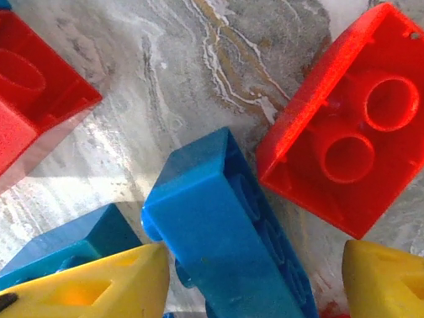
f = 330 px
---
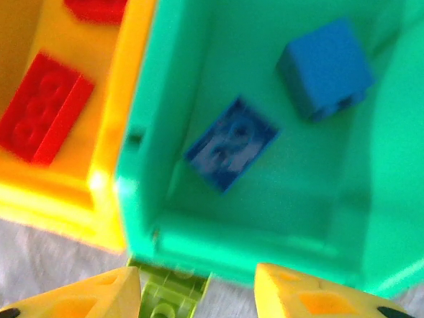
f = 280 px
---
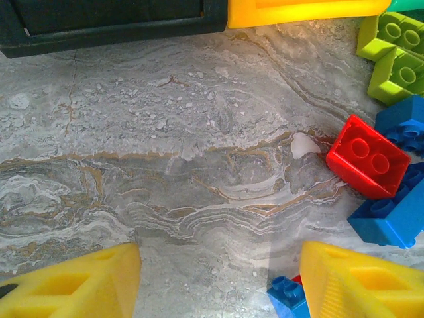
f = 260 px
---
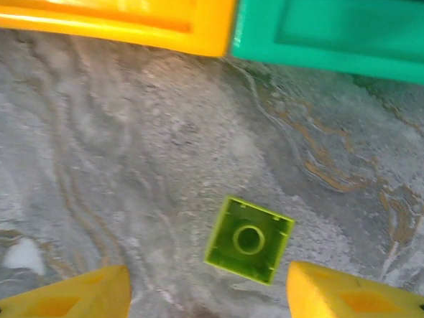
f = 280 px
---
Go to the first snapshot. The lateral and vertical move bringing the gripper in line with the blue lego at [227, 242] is 0.007 metres left and 0.019 metres up.
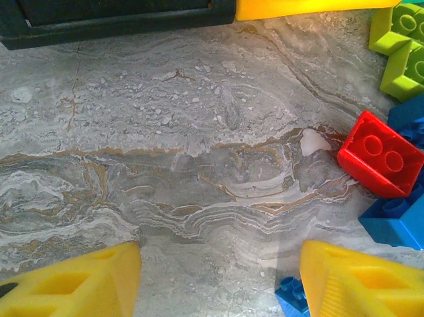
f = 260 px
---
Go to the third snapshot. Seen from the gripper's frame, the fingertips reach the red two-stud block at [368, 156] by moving 0.094 metres right, 0.003 metres up and 0.080 metres forward.
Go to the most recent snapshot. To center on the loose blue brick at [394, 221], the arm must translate right.
